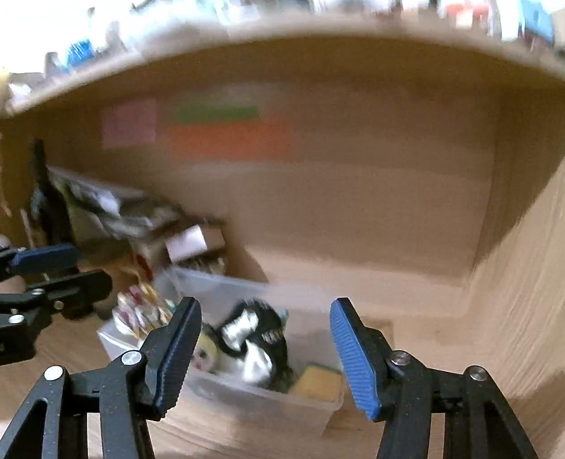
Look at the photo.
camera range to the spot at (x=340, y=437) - 8.7 in
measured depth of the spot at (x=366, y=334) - 3.6 in
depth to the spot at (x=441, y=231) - 15.1 in
